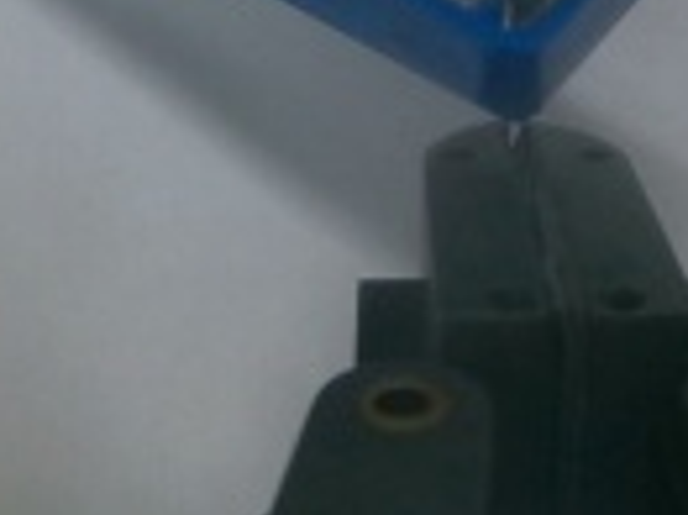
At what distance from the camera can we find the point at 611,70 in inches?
4.90

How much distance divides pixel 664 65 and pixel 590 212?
47 millimetres

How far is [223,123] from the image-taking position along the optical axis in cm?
12.5

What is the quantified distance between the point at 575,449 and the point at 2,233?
0.07 metres

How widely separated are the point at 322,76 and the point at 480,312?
0.06 metres

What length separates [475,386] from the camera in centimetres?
7.0

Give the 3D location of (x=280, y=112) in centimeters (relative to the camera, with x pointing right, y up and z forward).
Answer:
(-0.7, 1.6, 12.5)

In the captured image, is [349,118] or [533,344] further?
[349,118]

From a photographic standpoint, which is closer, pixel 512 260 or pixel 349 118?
pixel 512 260

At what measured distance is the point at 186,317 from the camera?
0.12 m

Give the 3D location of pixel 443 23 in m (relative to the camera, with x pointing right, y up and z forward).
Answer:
(0.008, 0.019, 0.091)

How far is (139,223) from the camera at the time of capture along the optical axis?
120 mm

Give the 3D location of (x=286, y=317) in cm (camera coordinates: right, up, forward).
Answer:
(-0.5, -0.6, 11.5)

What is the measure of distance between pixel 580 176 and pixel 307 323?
3.6cm

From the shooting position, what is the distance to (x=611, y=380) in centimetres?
7.4

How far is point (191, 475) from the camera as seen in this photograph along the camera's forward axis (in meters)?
0.11

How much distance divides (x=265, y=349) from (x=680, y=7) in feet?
0.20

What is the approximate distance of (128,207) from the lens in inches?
4.77

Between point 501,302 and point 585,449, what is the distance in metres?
0.01

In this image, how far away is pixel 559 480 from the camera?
76 millimetres
